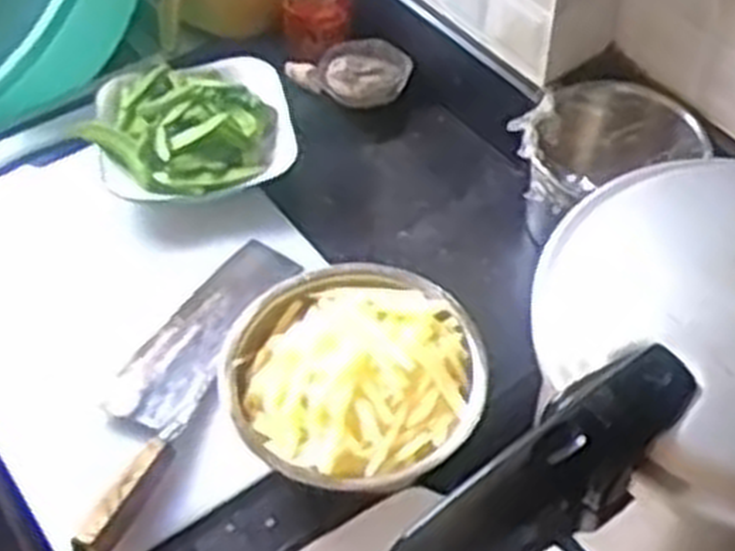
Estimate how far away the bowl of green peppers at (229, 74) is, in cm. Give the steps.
Edges: (97, 154), (298, 154)
True size ≈ 18.8 cm
Size in the image = 298 - 97 = 201 px
Focal length ≈ 1120 px
Distance from the camera = focal length * true size / size in the image = 1120 * 18.8 / 201 = 104.8 cm
